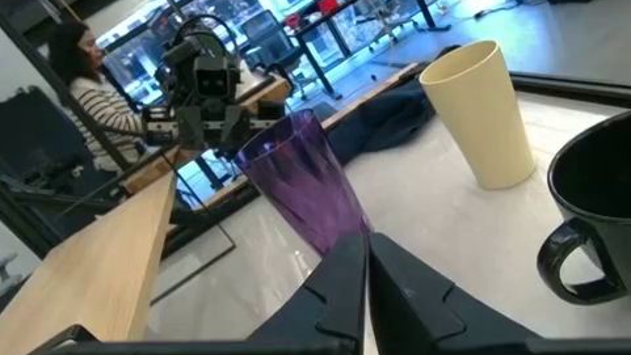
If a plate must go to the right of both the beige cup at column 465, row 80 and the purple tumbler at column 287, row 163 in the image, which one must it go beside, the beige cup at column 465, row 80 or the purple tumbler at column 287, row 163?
the beige cup
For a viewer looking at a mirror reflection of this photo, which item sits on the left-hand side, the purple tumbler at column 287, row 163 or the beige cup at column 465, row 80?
the beige cup
